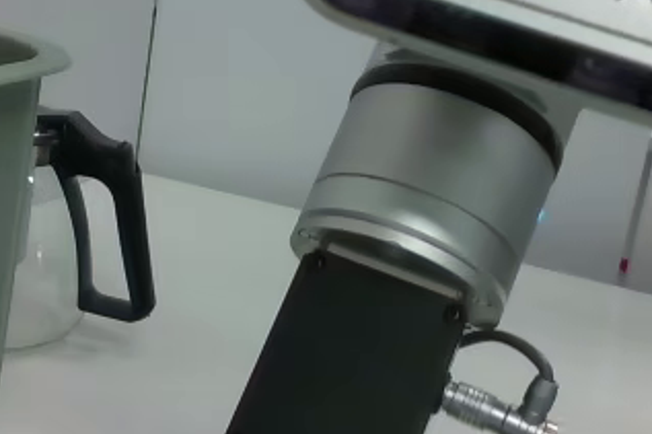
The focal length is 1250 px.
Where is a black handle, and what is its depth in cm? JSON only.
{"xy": [75, 149], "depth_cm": 61.6}
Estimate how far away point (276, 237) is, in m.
0.889
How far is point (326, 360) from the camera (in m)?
0.292
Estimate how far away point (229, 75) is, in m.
1.002
